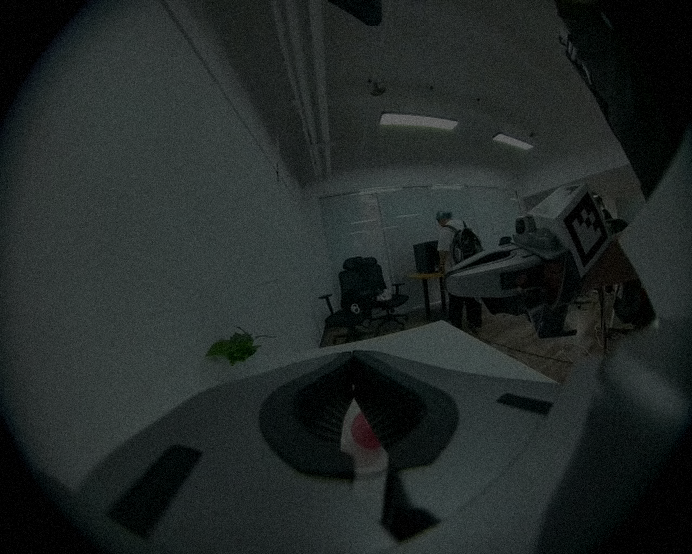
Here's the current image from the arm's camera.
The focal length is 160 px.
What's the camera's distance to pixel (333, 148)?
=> 270 centimeters.
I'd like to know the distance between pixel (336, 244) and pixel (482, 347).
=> About 266 centimeters apart.
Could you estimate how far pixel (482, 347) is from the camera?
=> Depth: 43 centimeters.
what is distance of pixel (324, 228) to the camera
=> It's roughly 285 centimeters from the lens.
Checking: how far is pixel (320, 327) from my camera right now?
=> It's roughly 249 centimeters from the lens.
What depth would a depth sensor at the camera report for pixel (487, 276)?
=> It's 14 centimeters away.
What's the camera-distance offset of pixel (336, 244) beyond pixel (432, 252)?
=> by 53 centimeters
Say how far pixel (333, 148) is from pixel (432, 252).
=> Best guess: 265 centimeters.
